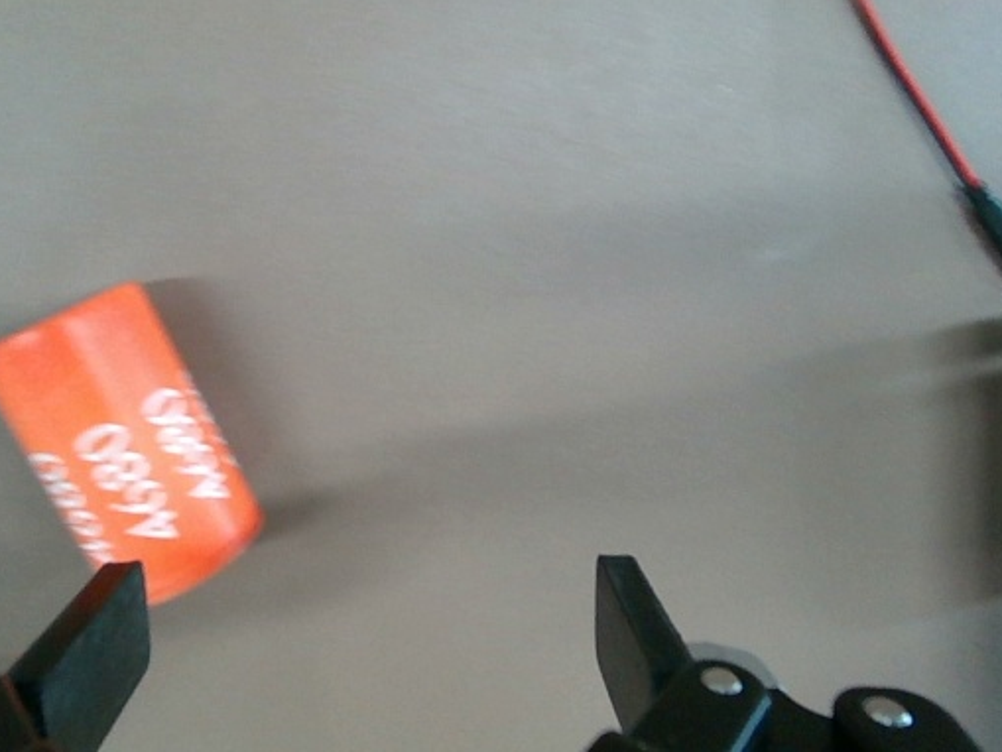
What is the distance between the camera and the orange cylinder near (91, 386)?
Looks like 198 mm.
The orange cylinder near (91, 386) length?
It measures roughly 82 mm.
